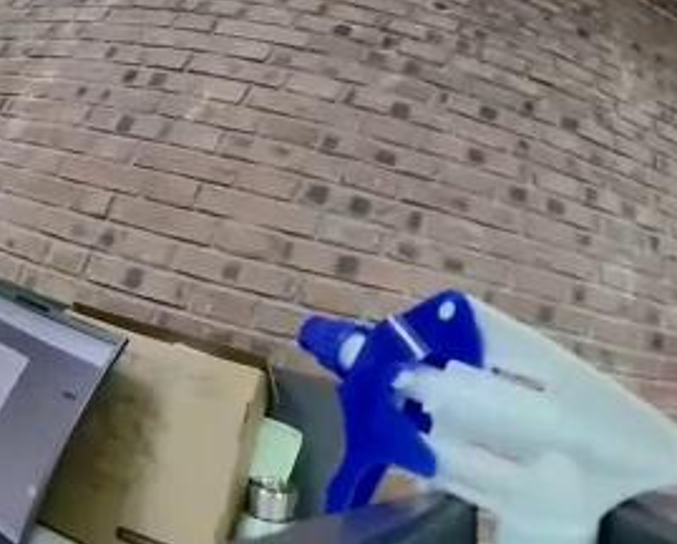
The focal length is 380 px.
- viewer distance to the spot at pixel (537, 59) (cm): 77.4
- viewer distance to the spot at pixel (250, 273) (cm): 69.7
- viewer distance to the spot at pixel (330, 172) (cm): 73.2
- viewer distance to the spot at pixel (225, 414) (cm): 42.7
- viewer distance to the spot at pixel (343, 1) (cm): 85.4
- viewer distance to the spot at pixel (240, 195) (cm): 73.9
